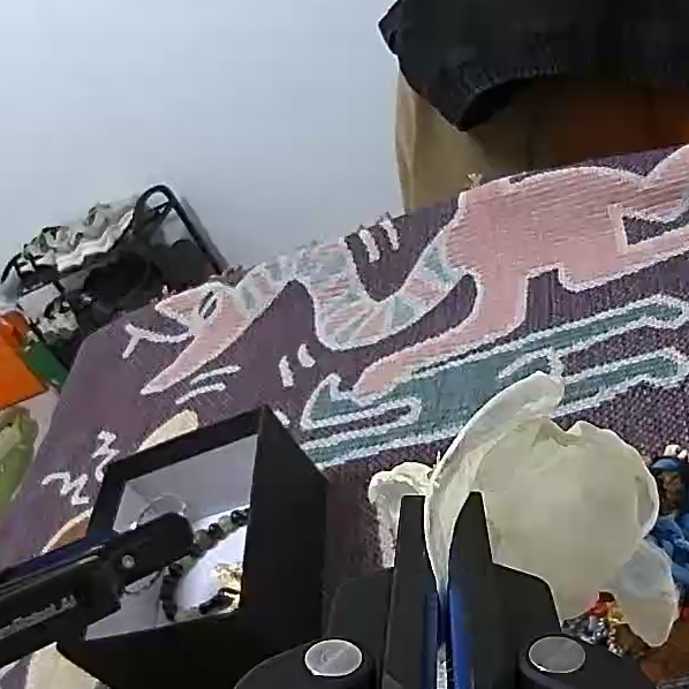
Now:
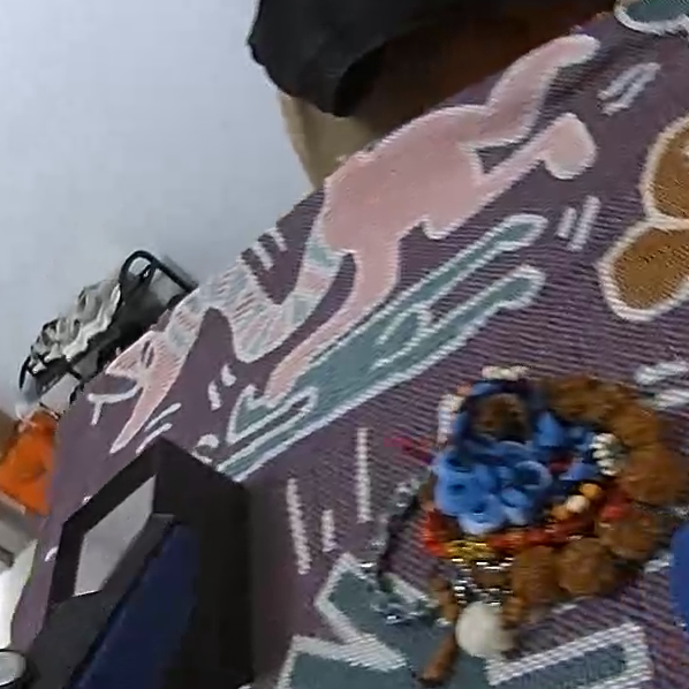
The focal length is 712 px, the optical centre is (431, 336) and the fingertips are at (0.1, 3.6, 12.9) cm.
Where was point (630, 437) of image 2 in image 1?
out of view
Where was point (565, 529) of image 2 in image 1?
out of view
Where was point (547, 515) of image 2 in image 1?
out of view
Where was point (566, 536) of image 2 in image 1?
out of view
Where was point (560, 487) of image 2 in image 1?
out of view
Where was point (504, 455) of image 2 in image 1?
[665, 530]
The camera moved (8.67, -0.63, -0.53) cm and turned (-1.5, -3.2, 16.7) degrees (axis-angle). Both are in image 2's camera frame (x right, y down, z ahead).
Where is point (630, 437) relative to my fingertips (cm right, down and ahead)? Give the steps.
Match in image 1: out of view, so can't triangulate
Depth by eye ≈ 21.8 cm
Right of the camera ≈ 6.3 cm
Down from the camera ≈ 3.2 cm
Offset = (right, down, depth) - fingertips = (6.3, 3.2, 21.8) - (0.1, 3.6, 12.9) = (6.2, -0.4, 8.9) cm
Between the fingers? no
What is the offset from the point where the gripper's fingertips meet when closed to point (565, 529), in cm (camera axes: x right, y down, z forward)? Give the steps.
Match in image 1: out of view, so can't triangulate
Depth by eye ≈ 21.4 cm
Right of the camera ≈ 4.2 cm
Down from the camera ≈ 6.0 cm
Offset = (right, down, depth) - fingertips = (4.2, 6.0, 21.4) - (0.1, 3.6, 12.9) = (4.1, 2.4, 8.5) cm
Between the fingers? no
